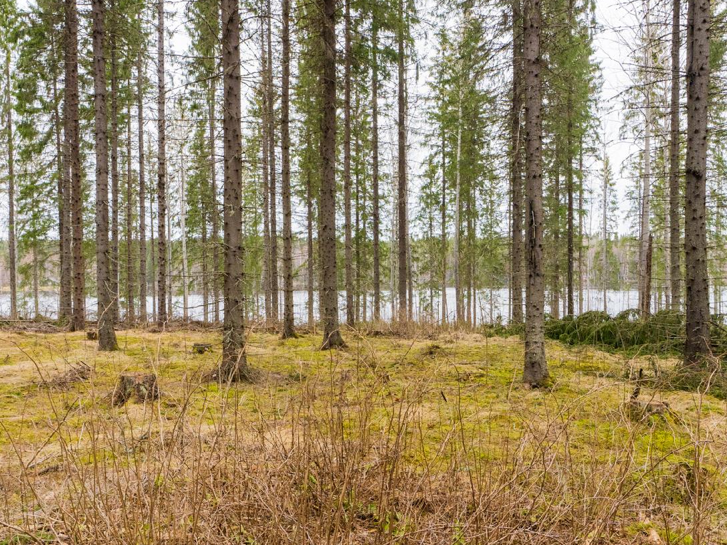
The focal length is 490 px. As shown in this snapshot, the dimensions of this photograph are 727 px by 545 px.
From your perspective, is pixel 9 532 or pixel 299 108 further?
pixel 299 108

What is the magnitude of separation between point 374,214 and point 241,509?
14975mm

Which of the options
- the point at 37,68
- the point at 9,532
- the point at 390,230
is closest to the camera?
the point at 9,532

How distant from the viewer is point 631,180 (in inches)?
854

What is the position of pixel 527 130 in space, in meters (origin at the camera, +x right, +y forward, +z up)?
(2.23, 6.79, 1.92)

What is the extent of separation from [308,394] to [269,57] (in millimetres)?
12959

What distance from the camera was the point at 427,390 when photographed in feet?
11.0

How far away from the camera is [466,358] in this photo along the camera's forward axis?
9.49 m

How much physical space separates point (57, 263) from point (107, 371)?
18542 mm

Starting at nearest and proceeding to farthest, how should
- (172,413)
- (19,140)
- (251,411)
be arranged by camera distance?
1. (251,411)
2. (172,413)
3. (19,140)

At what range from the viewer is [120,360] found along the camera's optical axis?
845 centimetres

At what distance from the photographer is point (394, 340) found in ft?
39.6

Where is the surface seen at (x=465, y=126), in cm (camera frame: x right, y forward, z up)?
(371, 1828, 528)

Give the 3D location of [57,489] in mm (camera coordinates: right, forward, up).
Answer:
(-1871, 2964, -1337)

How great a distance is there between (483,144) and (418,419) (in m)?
13.5

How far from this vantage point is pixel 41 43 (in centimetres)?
1399

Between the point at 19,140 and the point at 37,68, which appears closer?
the point at 37,68

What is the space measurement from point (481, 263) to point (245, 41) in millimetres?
23270

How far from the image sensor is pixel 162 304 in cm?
728

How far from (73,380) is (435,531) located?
2977 millimetres

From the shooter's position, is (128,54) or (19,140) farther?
(19,140)

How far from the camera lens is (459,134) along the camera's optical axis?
768 inches

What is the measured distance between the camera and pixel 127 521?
197 centimetres
